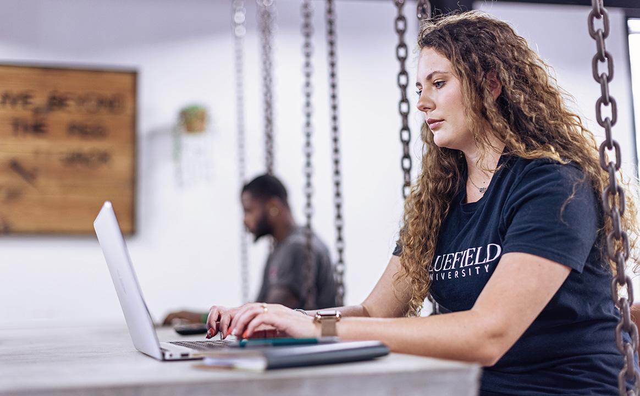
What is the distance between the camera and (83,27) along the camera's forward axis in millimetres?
5086

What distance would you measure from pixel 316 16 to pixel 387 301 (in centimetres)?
408

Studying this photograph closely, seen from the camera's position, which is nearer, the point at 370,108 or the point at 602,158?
the point at 602,158

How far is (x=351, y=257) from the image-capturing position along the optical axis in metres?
5.43

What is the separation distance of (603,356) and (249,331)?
695 millimetres

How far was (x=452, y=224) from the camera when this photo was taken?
166 centimetres

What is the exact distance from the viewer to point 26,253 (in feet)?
15.8

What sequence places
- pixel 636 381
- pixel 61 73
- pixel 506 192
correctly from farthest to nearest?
pixel 61 73 → pixel 506 192 → pixel 636 381

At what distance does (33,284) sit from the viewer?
192 inches

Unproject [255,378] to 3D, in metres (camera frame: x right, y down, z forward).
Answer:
(-0.08, 0.22, 0.87)

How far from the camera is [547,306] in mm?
1371

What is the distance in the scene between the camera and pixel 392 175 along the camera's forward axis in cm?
550

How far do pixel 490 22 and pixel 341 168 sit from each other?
3.74 metres

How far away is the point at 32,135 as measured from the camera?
4871 millimetres

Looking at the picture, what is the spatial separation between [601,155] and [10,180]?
14.2 ft

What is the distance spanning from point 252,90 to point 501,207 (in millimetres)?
4076

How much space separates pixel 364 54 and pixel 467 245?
4.19m

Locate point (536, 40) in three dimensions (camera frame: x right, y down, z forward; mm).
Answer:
(1581, -1148, 5293)

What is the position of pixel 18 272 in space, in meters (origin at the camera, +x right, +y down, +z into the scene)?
(-2.01, 0.50, 4.84)

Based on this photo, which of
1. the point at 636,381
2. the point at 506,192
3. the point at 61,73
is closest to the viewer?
the point at 636,381

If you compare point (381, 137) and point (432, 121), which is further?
point (381, 137)

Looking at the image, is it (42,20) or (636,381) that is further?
(42,20)

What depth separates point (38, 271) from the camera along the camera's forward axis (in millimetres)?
4871
